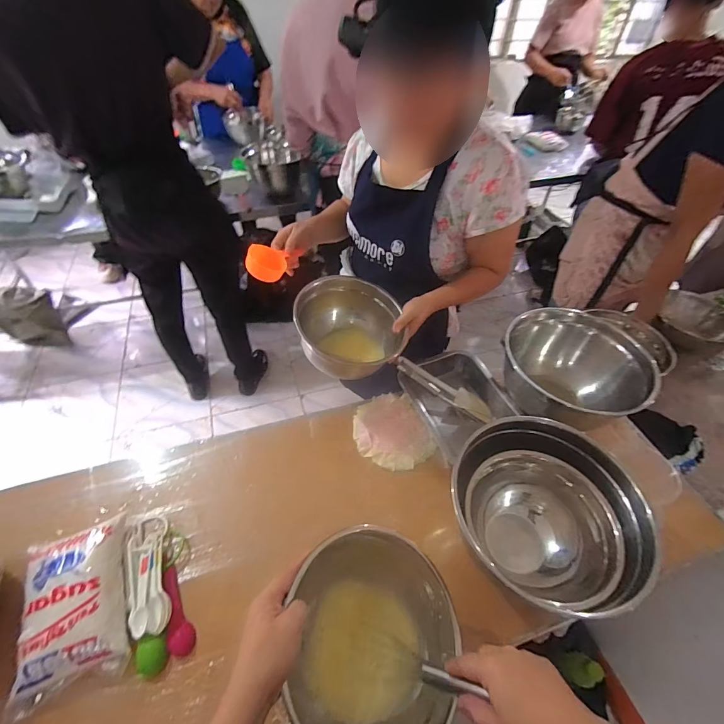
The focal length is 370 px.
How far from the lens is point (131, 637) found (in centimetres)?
50.1

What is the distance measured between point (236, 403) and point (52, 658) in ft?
3.993

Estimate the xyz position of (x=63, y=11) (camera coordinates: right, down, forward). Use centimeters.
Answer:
(-59.5, -69.9, 73.1)

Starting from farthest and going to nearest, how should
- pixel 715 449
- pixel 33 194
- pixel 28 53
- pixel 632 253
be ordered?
pixel 33 194 → pixel 632 253 → pixel 715 449 → pixel 28 53

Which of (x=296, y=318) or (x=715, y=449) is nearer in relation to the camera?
(x=296, y=318)

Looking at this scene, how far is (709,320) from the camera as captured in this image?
43.32 inches

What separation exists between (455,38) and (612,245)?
877 millimetres

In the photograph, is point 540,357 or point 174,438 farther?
point 174,438

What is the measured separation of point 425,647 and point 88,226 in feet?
5.268

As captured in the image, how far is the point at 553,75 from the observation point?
7.156 feet

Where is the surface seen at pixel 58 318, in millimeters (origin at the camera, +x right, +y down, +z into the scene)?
(-1516, -215, 1830)

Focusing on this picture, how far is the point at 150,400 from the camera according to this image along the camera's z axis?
1644mm

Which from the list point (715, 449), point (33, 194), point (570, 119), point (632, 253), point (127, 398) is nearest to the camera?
point (715, 449)

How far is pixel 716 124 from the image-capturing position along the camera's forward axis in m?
0.863

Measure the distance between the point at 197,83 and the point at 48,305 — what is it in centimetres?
124.4

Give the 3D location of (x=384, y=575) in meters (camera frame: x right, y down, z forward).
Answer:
(0.033, 0.312, 0.536)

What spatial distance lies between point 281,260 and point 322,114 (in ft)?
1.977

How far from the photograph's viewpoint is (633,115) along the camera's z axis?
1.374 m

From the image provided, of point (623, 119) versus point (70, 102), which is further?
point (623, 119)

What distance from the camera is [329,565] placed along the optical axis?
1.793ft

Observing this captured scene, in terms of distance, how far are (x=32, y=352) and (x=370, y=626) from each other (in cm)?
216.5

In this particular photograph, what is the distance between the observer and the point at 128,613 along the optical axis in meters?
0.516

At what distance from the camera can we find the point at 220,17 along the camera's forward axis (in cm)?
154.9
